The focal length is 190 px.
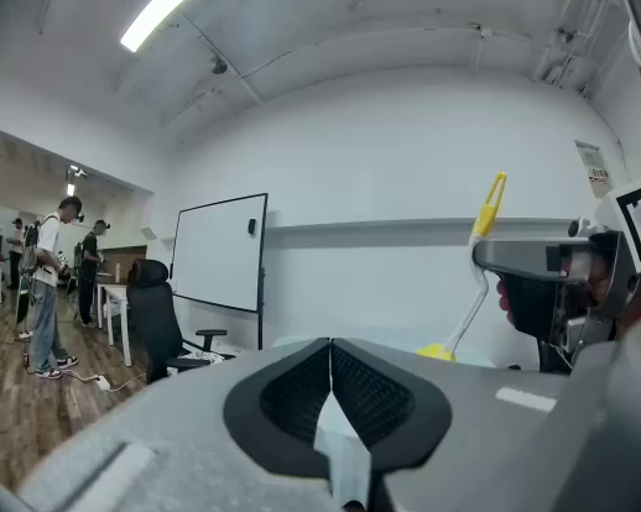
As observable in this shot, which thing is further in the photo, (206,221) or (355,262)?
(206,221)

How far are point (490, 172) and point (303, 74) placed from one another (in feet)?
6.846

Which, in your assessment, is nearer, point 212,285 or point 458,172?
point 458,172

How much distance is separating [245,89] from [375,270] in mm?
2487

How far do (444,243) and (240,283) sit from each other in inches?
63.46

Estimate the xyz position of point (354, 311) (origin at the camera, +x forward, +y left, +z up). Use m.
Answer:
(1.420, -0.263, -0.433)

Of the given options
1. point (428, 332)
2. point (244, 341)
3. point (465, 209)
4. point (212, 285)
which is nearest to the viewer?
point (465, 209)

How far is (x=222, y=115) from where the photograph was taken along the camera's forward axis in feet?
6.701

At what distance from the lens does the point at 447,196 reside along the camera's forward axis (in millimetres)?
1127

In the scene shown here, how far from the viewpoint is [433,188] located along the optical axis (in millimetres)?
1165

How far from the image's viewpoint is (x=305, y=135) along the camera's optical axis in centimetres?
159.1

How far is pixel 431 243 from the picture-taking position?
4.180ft

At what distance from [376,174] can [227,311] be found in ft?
6.360

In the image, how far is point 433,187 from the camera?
1.165 meters

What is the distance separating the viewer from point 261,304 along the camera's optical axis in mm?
1374

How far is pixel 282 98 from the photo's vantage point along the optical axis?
178.0cm

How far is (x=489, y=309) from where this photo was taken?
106.1 cm

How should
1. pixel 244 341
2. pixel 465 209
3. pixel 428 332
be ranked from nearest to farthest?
pixel 465 209, pixel 428 332, pixel 244 341

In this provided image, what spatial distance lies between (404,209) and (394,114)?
0.918m

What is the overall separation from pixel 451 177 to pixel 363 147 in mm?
733

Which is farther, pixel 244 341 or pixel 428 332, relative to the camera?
pixel 244 341

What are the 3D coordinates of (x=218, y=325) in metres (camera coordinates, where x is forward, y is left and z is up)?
(1.881, 1.125, -0.775)

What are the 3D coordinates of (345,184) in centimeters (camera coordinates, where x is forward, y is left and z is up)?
(139.5, -19.6, 55.9)
